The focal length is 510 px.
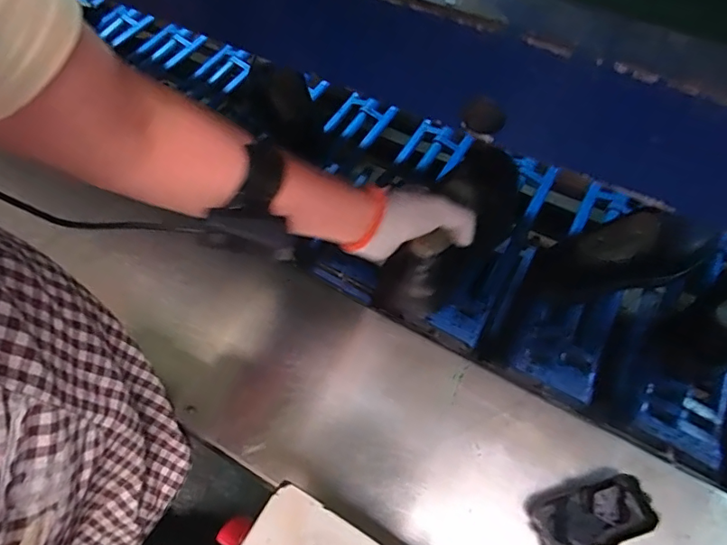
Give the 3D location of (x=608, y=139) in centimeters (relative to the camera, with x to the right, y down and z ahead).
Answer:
(13.3, -7.3, 28.7)

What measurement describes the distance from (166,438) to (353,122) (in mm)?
566

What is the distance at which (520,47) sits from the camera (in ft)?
0.886

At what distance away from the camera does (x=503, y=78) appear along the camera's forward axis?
0.289 meters

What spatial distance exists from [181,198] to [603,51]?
291mm

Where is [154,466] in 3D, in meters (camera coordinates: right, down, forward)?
(-0.229, 0.213, 0.558)

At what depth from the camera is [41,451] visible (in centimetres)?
34.8

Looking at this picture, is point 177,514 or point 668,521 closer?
point 668,521

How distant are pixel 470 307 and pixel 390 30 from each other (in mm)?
436

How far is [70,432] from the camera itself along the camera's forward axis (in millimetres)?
373

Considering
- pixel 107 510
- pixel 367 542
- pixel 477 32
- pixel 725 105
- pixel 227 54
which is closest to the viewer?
pixel 725 105

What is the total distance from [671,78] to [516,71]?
0.072 metres

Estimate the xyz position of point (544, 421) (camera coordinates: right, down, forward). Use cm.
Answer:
(19.2, 15.9, 57.2)

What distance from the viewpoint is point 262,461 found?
1.782 feet

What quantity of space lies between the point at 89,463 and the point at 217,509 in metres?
0.817

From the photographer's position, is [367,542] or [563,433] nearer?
[367,542]

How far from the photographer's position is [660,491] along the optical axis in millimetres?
538

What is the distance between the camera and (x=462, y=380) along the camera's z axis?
0.594 m

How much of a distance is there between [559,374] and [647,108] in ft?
1.435

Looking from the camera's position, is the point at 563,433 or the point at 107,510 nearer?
the point at 107,510

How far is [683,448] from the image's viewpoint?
23.42 inches

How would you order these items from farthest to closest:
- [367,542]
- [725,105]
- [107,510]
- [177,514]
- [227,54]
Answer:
[177,514], [227,54], [107,510], [367,542], [725,105]

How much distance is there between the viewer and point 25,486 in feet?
1.116
